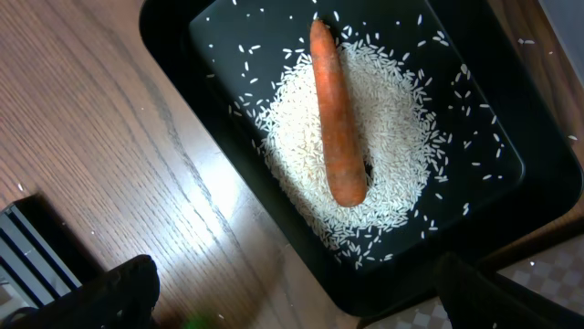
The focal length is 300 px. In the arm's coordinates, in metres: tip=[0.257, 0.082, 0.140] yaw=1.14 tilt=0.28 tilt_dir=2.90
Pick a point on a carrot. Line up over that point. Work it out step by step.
Carrot: pixel (343, 156)
Where the gripper would land: (302, 173)
Offset right in the picture ~ 0.029 m
Offset up in the picture ~ 0.018 m
Picture right, in the arm's axes = (cos(yaw), sin(yaw)) = (cos(1.14), sin(1.14)) = (0.418, 0.909)
Picture up, in the arm's axes = (-sin(yaw), cos(yaw)) = (-0.909, 0.418)
Move = offset right * picture right + offset up * picture up = 0.029 * (0.418, 0.909) + 0.018 * (-0.909, 0.418) = (-0.004, 0.034) m
Target = tip + move = (0.257, 0.082) + (-0.004, 0.034) = (0.253, 0.116) m
Distance to move = sqrt((-0.004)**2 + 0.034**2) = 0.034 m
Lined up already (within 0.02 m)? 0.034 >= 0.02, so no
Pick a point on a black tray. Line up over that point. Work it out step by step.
Black tray: pixel (536, 192)
Where the gripper would land: (302, 173)
Offset right in the picture ~ 0.173 m
Offset up in the picture ~ -0.008 m
Picture right, in the arm's axes = (cos(yaw), sin(yaw)) = (cos(1.14), sin(1.14)) = (0.418, 0.909)
Picture up, in the arm's axes = (-sin(yaw), cos(yaw)) = (-0.909, 0.418)
Move = offset right * picture right + offset up * picture up = 0.173 * (0.418, 0.909) + (-0.008) * (-0.909, 0.418) = (0.080, 0.154) m
Target = tip + move = (0.257, 0.082) + (0.080, 0.154) = (0.337, 0.236) m
Distance to move = sqrt(0.080**2 + 0.154**2) = 0.174 m
Lined up already (within 0.02 m)? 0.174 >= 0.02, so no
